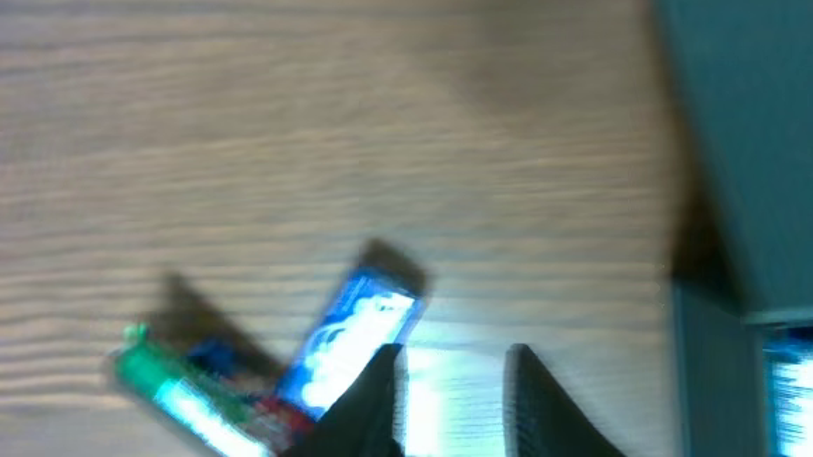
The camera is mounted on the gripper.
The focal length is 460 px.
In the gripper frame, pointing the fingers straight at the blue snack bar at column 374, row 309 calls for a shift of 3.8 cm to the left and 7.2 cm down.
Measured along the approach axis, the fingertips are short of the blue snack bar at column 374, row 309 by 10.8 cm.
